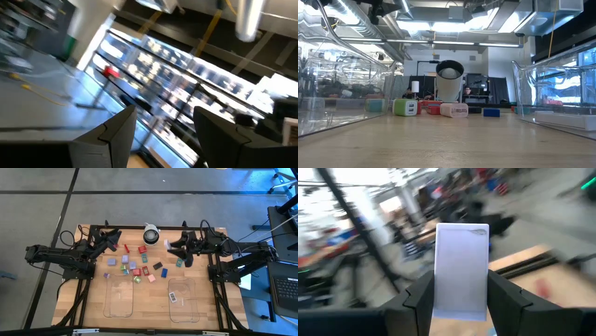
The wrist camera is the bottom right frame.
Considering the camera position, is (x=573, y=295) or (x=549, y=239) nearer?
(x=573, y=295)

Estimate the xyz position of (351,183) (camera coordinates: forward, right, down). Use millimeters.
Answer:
(3869, -2453, -1748)

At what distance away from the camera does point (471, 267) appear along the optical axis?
9.4cm

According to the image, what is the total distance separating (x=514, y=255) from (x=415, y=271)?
2.372 meters

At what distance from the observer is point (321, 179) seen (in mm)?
521

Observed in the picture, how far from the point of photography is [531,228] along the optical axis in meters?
2.854

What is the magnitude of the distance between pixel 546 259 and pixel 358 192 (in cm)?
454.0

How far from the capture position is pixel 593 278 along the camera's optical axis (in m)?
0.517

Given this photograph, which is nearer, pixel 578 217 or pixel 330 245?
pixel 578 217

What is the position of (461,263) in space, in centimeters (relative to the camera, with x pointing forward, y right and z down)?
(9.5, 1.0, 0.7)

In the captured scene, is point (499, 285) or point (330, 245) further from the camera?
point (330, 245)

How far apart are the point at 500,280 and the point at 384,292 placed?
3001 millimetres

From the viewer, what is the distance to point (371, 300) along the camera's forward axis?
270.1 centimetres

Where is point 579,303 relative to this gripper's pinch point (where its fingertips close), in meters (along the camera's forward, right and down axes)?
(0.363, 0.411, 0.145)

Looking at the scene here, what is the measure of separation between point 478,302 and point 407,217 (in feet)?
8.955

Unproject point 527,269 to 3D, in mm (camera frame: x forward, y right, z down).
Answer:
(679, 366, 83)

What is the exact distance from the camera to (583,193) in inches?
118.04

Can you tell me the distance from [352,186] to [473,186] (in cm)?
360.2

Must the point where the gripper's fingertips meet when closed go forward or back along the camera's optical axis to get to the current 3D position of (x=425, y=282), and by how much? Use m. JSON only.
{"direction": "back", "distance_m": 0.026}

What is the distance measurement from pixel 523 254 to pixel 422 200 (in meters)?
3.611

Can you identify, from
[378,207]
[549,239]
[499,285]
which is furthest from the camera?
[378,207]

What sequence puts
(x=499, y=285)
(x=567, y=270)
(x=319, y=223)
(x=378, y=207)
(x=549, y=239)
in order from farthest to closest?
(x=378, y=207)
(x=319, y=223)
(x=549, y=239)
(x=567, y=270)
(x=499, y=285)

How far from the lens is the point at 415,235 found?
217.5 cm

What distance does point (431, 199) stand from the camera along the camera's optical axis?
399.6 centimetres

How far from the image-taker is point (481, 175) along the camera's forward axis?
504.2 centimetres

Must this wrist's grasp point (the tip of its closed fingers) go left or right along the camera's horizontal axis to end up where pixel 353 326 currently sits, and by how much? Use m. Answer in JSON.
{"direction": "left", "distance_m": 0.032}

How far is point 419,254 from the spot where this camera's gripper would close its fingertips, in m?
2.311
